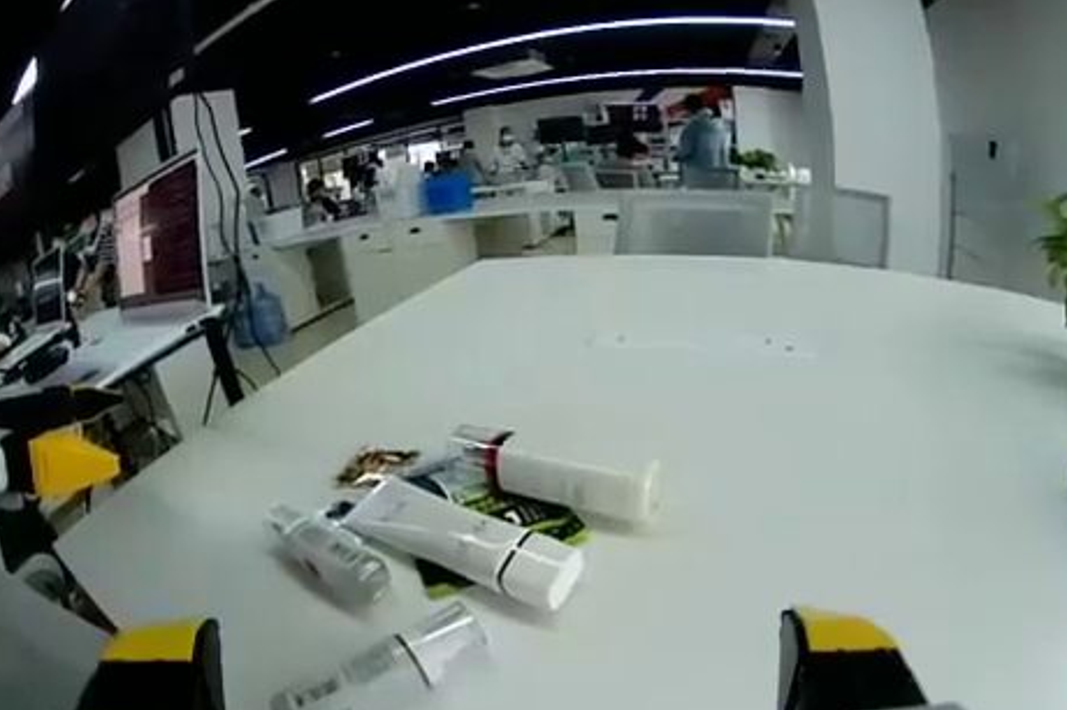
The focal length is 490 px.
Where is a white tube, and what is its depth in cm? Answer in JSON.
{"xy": [532, 567], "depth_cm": 27.0}
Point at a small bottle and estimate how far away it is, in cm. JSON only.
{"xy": [407, 664], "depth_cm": 22.0}
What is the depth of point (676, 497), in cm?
34.5
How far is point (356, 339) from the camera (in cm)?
81.3
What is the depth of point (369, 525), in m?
0.347
